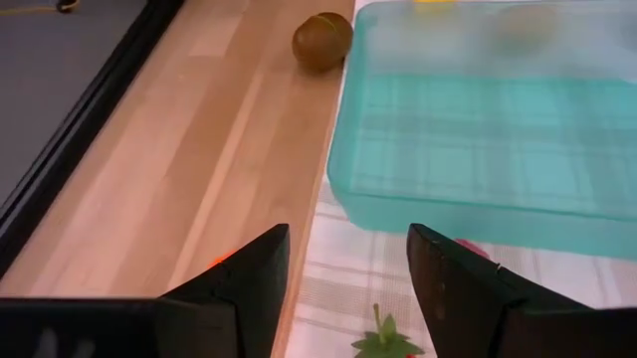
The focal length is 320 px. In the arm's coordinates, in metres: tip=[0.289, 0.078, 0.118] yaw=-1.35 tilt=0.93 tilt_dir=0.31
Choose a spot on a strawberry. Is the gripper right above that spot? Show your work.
Strawberry: at (383, 343)
Going straight down, the gripper lands at: (361, 312)
Offset right in the picture ≈ 0.013 m
Offset up in the picture ≈ -0.019 m
Picture right, in the arm's axes = (cos(yaw), sin(yaw)) = (cos(-1.35), sin(-1.35)) = (0.219, -0.976)
Picture up, in the arm's axes = (-sin(yaw), cos(yaw)) = (0.976, 0.219)
Move = offset right × picture right + offset up × picture up = 0.013 × (0.219, -0.976) + (-0.019) × (0.976, 0.219) = (-0.016, -0.017) m
New position = tip + move = (0.289, 0.078) + (-0.016, -0.017) = (0.273, 0.061) m
Distance to move = √((-0.016)² + (-0.017)²) = 0.023 m
Lined up (within 0.02 m)? 0.023 ≥ 0.02, so no
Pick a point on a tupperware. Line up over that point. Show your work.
Tupperware: at (487, 149)
Going straight down, the gripper lands at: (361, 312)
Offset right in the picture ≈ 0.111 m
Offset up in the picture ≈ 0.122 m
Picture right, in the arm's axes = (cos(yaw), sin(yaw)) = (cos(-1.35), sin(-1.35)) = (0.219, -0.976)
Picture up, in the arm's axes = (-sin(yaw), cos(yaw)) = (0.976, 0.219)
Move = offset right × picture right + offset up × picture up = 0.111 × (0.219, -0.976) + 0.122 × (0.976, 0.219) = (0.143, -0.082) m
New position = tip + move = (0.289, 0.078) + (0.143, -0.082) = (0.432, -0.004) m
Distance to move = √(0.143² + (-0.082)²) = 0.165 m
Lined up before the move (within 0.02 m)? 0.165 ≥ 0.02, so no
